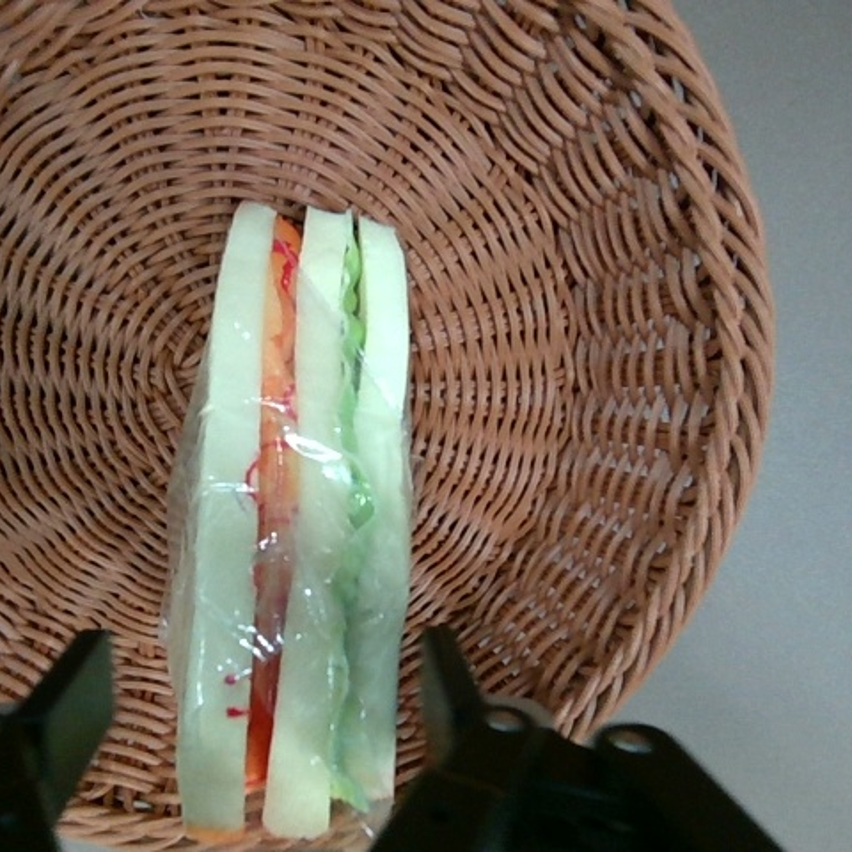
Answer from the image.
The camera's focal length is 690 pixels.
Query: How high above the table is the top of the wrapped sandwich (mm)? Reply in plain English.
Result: It reaches 129 mm.
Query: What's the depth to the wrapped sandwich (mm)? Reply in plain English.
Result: I'd say 146 mm.
